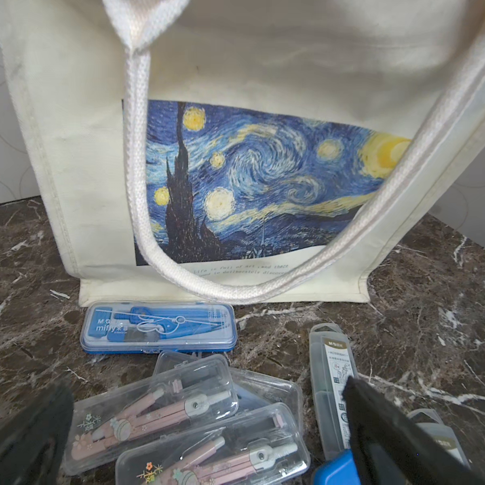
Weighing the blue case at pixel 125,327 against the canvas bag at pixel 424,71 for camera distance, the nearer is the canvas bag.
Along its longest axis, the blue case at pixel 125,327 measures 0.156 m.
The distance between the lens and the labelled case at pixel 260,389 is 0.253 m.
